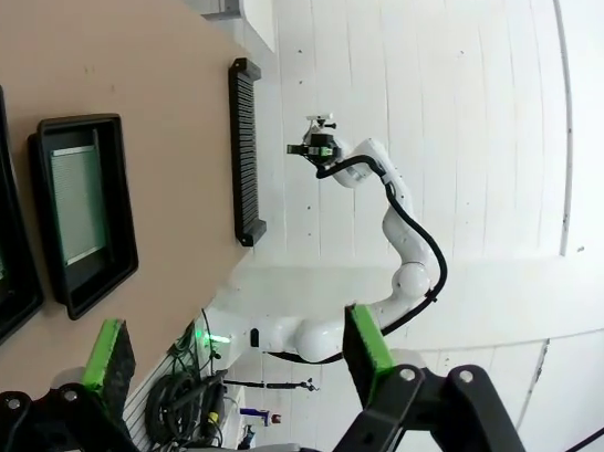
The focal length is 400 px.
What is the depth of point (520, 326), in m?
1.816
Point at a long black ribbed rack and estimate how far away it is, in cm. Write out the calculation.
Pixel: (243, 72)
Edges: (243, 58), (250, 245)
Size in the image = sqrt((250 - 243)**2 + (245 - 58)**2) = 187 px
Real size ~ 47.4 cm
Depth = focal length * real size / size in the image = 400 * 47.4 / 187 = 101.4 cm
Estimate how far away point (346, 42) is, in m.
2.065
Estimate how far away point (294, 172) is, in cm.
219.9
